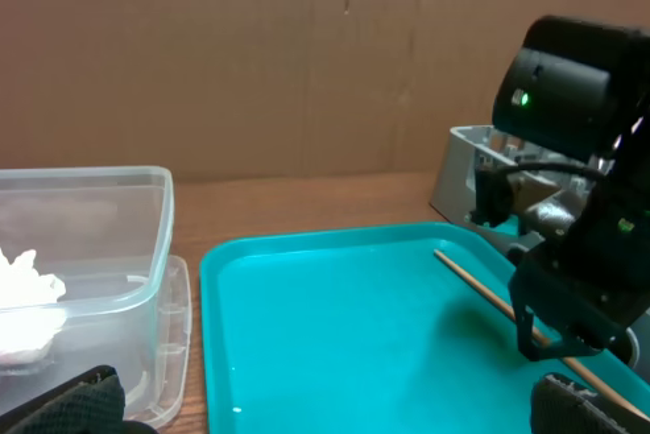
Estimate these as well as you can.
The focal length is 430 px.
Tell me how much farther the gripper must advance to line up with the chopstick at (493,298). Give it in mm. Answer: It's 265 mm.
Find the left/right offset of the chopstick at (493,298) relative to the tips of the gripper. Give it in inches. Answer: I'd say 6 in to the right.
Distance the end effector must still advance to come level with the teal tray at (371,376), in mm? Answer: 167 mm ahead.
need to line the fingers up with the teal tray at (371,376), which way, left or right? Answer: Right, no doubt.
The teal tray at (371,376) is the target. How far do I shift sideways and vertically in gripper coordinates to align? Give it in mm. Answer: Move 31 mm to the right and 157 mm down.
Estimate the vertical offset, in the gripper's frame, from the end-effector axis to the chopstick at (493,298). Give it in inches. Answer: Move 6 in down.
